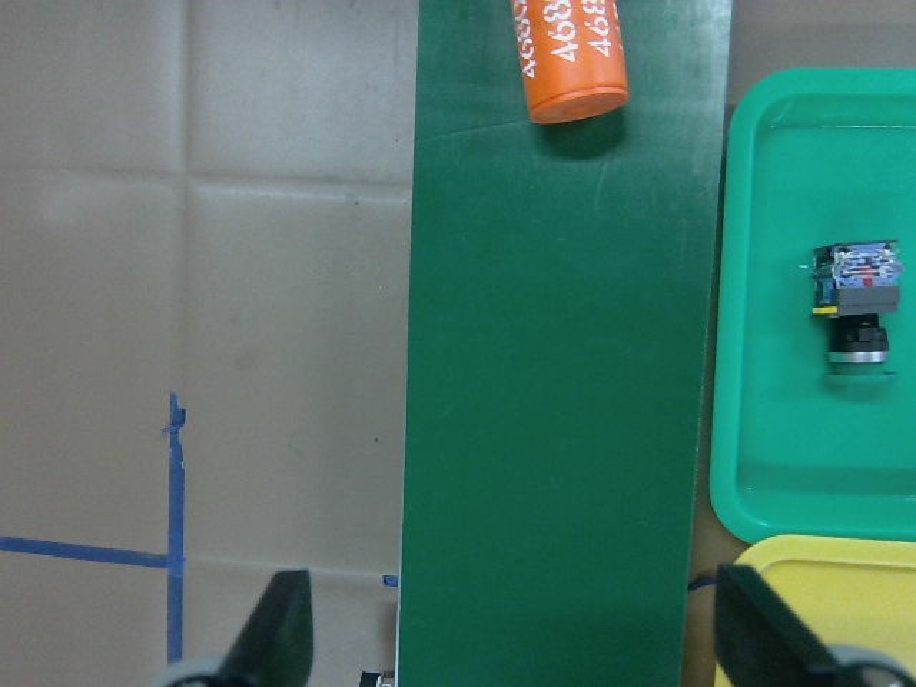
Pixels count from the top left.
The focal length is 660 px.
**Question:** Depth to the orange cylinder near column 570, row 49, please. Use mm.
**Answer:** 282

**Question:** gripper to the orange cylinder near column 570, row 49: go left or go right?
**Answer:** right

